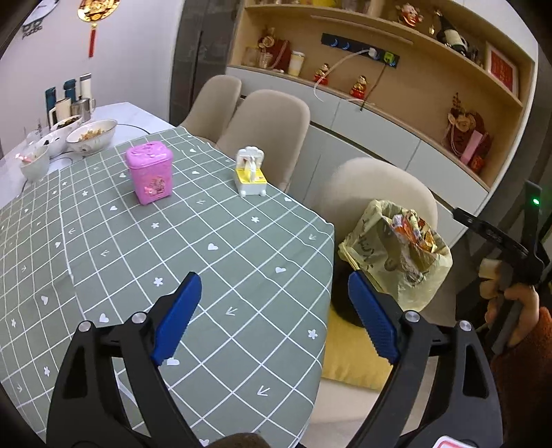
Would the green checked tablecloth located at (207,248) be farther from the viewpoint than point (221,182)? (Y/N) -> N
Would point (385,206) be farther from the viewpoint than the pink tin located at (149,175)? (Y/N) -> Y
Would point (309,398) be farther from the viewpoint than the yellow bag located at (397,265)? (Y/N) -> N
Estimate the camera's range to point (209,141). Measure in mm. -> 1249
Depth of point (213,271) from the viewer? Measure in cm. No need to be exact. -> 28
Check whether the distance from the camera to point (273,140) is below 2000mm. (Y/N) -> Y
